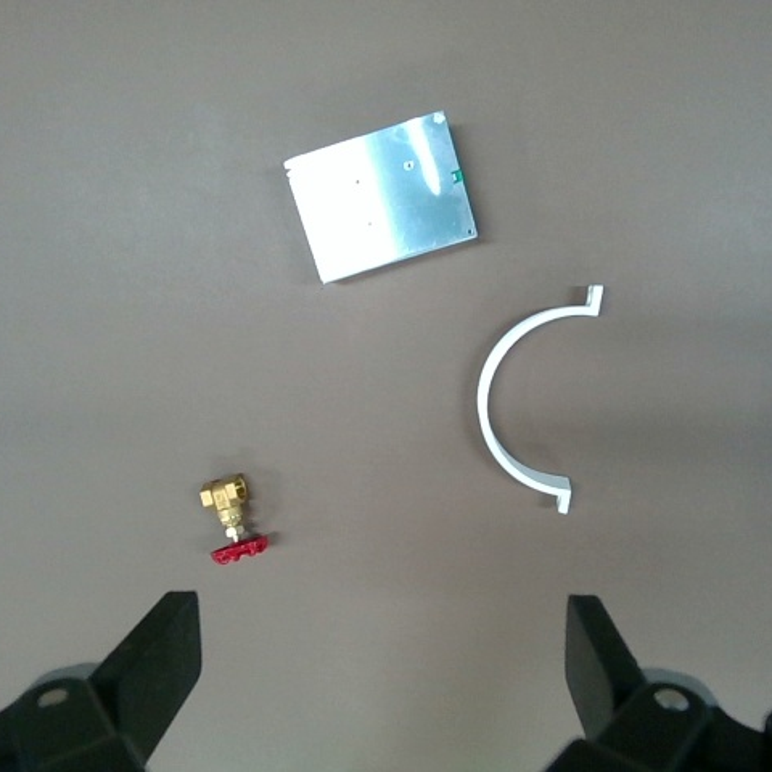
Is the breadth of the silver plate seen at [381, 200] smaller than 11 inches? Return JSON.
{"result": true}
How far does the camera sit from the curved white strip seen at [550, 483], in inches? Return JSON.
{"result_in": 21.6}
